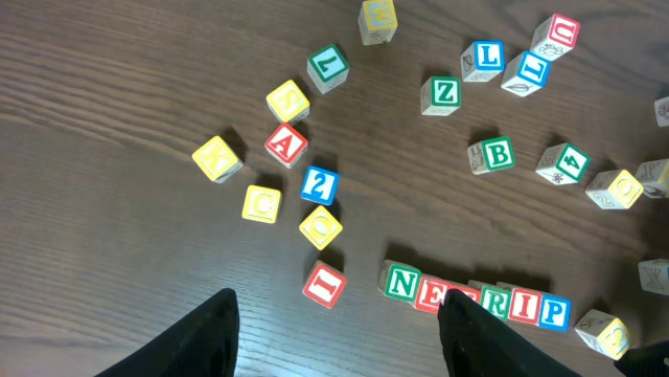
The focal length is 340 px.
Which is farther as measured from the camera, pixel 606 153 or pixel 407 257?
pixel 606 153

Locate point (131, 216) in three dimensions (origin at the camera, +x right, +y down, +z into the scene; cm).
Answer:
(-19.5, 2.6, 32.0)

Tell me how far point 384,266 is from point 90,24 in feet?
1.227

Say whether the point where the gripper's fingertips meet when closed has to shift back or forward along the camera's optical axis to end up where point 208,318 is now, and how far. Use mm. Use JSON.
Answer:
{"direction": "back", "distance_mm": 20}

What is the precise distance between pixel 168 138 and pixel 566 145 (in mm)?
393

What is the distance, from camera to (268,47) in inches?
13.60

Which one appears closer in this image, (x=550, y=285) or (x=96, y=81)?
(x=96, y=81)

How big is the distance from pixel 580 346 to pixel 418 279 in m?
0.205

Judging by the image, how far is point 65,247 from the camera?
1.026 ft

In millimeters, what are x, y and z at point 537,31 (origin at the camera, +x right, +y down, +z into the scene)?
(219, -171, 367)

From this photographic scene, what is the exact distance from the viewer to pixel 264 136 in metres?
0.338

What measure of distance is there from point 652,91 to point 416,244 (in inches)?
12.94

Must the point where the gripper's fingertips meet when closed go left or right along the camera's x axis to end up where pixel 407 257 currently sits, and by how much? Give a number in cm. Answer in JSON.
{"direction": "right", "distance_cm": 7.2}

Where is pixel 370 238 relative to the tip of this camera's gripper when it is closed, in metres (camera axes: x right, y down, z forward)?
(0.035, 0.015, 0.246)

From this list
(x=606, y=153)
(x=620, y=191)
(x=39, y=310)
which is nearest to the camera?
(x=39, y=310)

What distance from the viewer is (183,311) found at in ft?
1.045

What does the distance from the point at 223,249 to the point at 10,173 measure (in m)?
0.208

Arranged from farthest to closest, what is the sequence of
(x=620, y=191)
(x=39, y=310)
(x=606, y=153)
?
(x=606, y=153)
(x=620, y=191)
(x=39, y=310)

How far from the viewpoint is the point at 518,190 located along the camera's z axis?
1.181 feet

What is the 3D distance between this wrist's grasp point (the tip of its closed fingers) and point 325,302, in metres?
0.218

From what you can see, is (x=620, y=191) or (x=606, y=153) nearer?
(x=620, y=191)

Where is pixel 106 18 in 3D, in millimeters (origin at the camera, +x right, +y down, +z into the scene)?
(-228, -169, 332)

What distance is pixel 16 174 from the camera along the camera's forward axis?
12.34 inches

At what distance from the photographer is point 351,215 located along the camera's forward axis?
0.341m

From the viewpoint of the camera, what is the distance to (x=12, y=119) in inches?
12.47

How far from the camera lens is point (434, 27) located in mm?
365

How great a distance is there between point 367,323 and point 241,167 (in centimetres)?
19.5
